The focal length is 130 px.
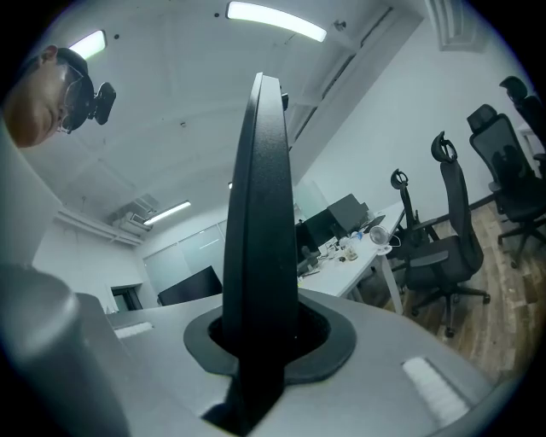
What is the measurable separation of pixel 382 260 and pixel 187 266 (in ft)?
12.52

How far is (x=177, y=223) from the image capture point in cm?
312.2

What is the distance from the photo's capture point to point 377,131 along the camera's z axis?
1.70 m

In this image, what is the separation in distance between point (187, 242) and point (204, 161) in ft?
7.06

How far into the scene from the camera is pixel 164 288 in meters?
2.52

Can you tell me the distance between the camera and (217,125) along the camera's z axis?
6.839 ft

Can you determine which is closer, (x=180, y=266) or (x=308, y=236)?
(x=308, y=236)

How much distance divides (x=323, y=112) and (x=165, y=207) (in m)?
4.91

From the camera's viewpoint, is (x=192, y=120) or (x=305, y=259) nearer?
(x=305, y=259)

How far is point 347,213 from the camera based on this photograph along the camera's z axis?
142.5 centimetres

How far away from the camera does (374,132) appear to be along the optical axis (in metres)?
1.76

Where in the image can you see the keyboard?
(435, 390)

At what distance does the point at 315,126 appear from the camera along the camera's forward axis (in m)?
2.83

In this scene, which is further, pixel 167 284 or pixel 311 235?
pixel 167 284

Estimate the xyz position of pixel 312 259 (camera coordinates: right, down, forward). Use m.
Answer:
(0.366, 0.368, 1.134)

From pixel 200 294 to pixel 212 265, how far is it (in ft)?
8.79

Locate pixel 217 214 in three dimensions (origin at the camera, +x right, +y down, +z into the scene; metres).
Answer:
(-1.583, -0.159, 3.526)

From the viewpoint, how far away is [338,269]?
87.3 centimetres
